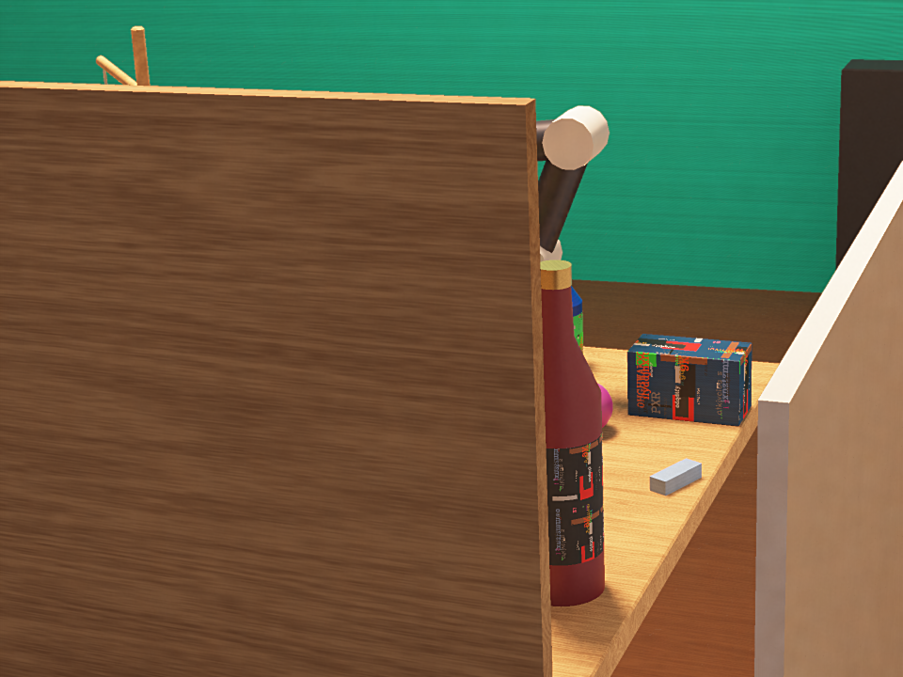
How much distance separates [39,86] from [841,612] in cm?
75.2

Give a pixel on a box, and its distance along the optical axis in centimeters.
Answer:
(689,379), 188.0 centimeters

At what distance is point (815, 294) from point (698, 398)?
115.11 inches

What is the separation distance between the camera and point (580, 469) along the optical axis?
4.823 feet

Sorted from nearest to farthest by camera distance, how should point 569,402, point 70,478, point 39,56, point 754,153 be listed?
point 70,478, point 569,402, point 754,153, point 39,56

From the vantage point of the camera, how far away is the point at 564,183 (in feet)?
6.176

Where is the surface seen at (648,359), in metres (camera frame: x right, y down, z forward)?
(0.216, 0.023, 1.891)

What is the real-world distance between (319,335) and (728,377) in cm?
75.8

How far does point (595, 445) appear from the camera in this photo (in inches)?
58.09

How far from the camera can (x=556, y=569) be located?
1498mm

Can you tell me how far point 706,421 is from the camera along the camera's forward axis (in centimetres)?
188.9

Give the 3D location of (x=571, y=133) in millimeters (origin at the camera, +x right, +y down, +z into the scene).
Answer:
(129, -219, 1849)

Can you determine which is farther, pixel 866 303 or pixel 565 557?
pixel 565 557

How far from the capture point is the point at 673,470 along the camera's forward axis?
1.736 m

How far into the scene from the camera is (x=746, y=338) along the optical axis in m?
4.404

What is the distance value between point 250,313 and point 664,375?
761 millimetres

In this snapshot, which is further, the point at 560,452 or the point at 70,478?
the point at 560,452

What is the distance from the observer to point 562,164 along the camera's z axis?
1.864 meters
